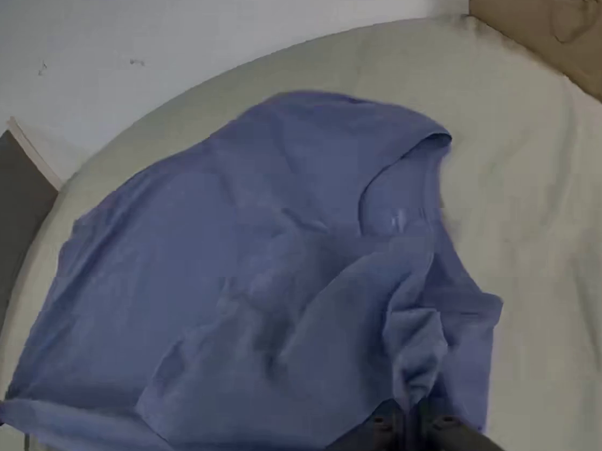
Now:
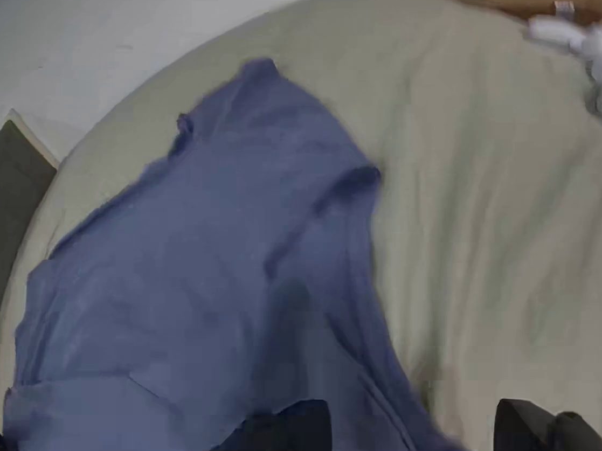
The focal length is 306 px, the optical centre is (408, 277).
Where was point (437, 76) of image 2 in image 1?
out of view
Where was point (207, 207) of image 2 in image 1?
out of view
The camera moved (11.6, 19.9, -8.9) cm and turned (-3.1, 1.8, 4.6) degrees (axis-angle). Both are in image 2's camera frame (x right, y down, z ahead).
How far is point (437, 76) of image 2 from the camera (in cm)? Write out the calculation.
In image 1: out of view, so can't triangulate
Estimated depth ~ 27.9 cm
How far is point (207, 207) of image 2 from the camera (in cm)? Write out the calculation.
In image 1: out of view, so can't triangulate
Estimated depth ~ 23.4 cm
